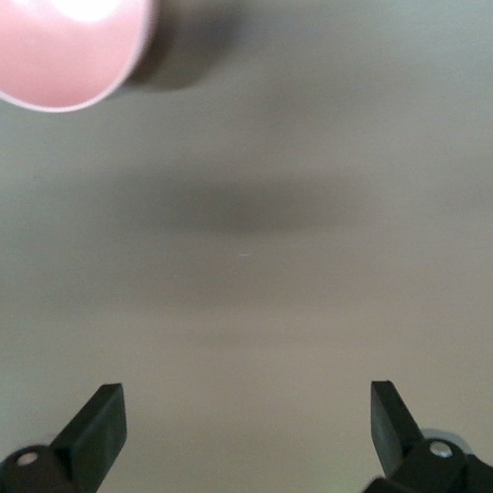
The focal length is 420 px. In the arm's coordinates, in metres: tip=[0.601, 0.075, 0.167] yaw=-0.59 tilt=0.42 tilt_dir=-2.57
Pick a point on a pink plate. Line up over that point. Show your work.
Pink plate: pixel (50, 41)
Spot straight below the gripper: (301, 202)
Offset right in the picture ≈ -0.167 m
Offset up in the picture ≈ 0.112 m
Picture right, in the arm's axes = (cos(yaw), sin(yaw)) = (cos(-0.59), sin(-0.59)) = (0.831, -0.556)
Picture up, in the arm's axes = (-sin(yaw), cos(yaw)) = (0.556, 0.831)
Move = offset right × picture right + offset up × picture up = -0.167 × (0.831, -0.556) + 0.112 × (0.556, 0.831) = (-0.077, 0.186) m
New position = tip + move = (0.601, 0.075) + (-0.077, 0.186) = (0.524, 0.261) m
Distance to move = √((-0.077)² + 0.186²) = 0.201 m
Lined up before the move (within 0.02 m)? 0.201 ≥ 0.02, so no
